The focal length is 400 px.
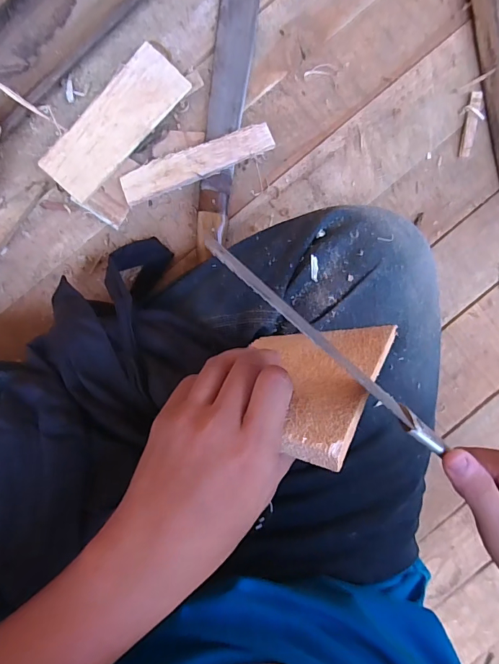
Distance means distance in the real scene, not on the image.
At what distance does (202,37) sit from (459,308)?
44.6 centimetres

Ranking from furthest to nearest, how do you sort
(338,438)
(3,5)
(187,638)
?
(3,5) → (187,638) → (338,438)

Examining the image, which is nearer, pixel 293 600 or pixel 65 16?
pixel 293 600

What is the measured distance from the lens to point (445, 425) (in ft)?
1.709

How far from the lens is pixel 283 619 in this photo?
270 mm

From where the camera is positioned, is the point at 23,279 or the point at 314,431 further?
the point at 23,279

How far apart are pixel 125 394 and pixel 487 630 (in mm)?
604

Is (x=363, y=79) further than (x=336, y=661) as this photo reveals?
Yes

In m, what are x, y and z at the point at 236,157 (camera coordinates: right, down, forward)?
(-0.015, -0.196, 0.452)

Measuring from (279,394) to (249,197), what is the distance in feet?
1.095

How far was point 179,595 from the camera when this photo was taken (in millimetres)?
210

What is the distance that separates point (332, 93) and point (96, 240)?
0.329 m

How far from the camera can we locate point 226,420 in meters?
0.211

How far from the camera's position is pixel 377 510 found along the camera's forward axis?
330mm

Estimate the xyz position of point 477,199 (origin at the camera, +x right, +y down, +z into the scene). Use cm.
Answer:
(28.5, -16.6, 50.4)

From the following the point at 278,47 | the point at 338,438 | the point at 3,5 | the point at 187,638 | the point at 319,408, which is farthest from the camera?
the point at 278,47

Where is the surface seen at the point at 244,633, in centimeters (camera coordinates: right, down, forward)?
(-0.3, 19.5, 26.1)

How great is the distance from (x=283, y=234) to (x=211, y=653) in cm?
30.4

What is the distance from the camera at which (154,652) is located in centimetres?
26.1

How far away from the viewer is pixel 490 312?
0.514 metres

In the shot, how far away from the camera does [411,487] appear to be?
0.346 m

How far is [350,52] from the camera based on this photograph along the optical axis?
1.569 feet
